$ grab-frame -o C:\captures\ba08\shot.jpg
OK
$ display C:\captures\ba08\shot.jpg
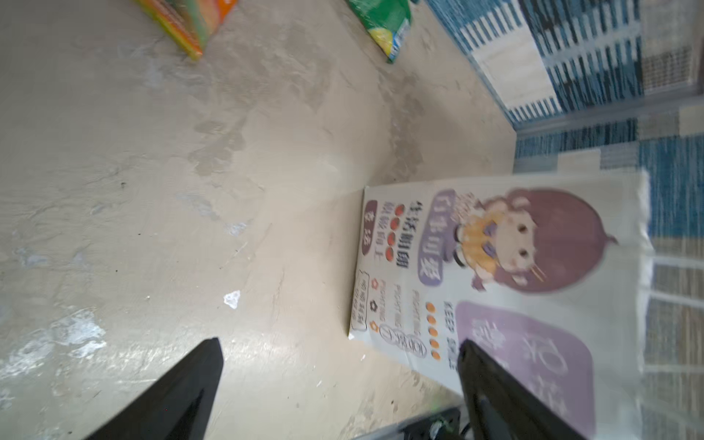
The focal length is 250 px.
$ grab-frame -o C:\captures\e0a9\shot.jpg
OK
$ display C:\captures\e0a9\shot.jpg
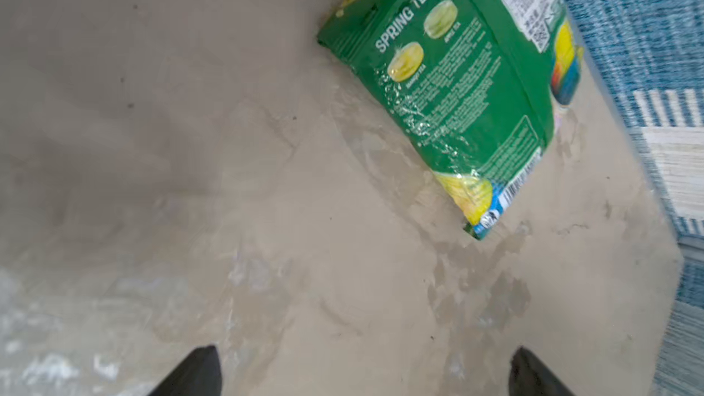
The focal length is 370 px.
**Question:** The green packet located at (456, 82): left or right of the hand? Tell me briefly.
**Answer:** For the green packet located at (456, 82), it's right.

